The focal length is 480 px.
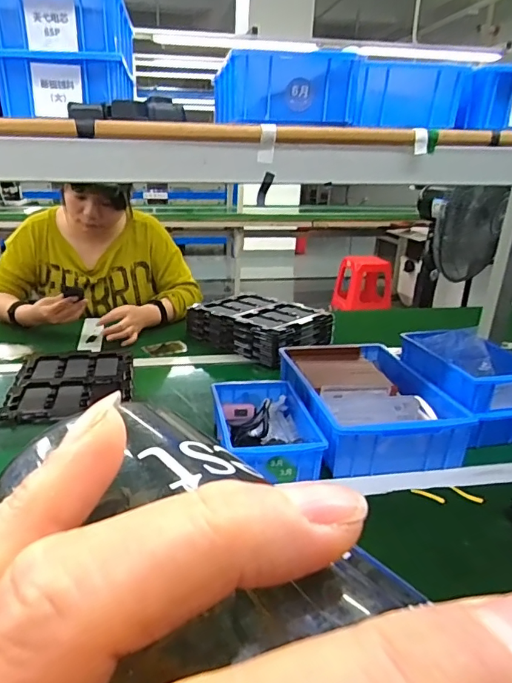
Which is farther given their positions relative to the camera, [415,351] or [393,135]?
[415,351]

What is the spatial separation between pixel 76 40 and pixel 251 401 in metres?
0.556

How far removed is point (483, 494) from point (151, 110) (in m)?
0.629

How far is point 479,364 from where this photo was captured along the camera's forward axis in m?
0.921

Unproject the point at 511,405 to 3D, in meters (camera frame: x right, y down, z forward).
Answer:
(0.404, 0.104, 0.800)

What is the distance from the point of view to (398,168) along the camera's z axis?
1.786 ft

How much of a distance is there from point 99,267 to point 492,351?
962mm

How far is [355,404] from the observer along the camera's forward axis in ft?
2.373

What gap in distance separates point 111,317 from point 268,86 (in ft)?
2.575

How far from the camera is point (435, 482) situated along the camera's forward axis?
689 millimetres

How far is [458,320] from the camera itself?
1.568 meters

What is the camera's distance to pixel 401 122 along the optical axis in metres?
0.550

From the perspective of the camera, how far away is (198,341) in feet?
3.859

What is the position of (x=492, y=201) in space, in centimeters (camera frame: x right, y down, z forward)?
(83.8, -49.7, 180.1)

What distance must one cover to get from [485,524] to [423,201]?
1.533 m

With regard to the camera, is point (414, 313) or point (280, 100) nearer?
point (280, 100)

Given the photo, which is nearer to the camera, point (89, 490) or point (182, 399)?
point (89, 490)

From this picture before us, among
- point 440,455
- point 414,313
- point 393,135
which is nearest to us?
point 393,135

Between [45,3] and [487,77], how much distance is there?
46.6cm

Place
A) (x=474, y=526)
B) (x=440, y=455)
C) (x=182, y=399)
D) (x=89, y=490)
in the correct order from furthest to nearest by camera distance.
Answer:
1. (x=182, y=399)
2. (x=440, y=455)
3. (x=474, y=526)
4. (x=89, y=490)

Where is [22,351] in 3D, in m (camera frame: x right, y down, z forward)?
(-0.543, 0.023, 1.071)

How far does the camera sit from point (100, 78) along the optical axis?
0.484 m

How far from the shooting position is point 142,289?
1.349 m
